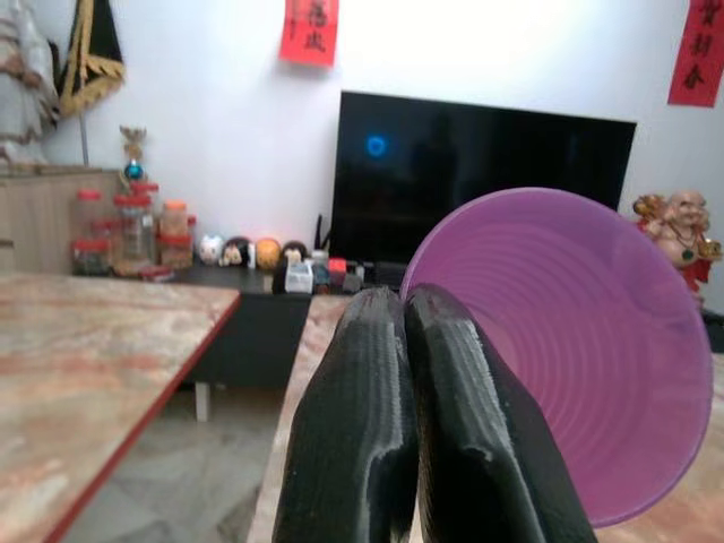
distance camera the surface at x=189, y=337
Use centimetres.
about 71.8 cm
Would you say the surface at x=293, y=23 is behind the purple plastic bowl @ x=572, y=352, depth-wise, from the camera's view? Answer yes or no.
yes
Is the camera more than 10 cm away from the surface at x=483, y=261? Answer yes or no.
yes
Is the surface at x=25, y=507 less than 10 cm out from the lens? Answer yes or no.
no
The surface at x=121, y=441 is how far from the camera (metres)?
about 0.459 m
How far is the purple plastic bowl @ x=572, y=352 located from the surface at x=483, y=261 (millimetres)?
about 39 mm
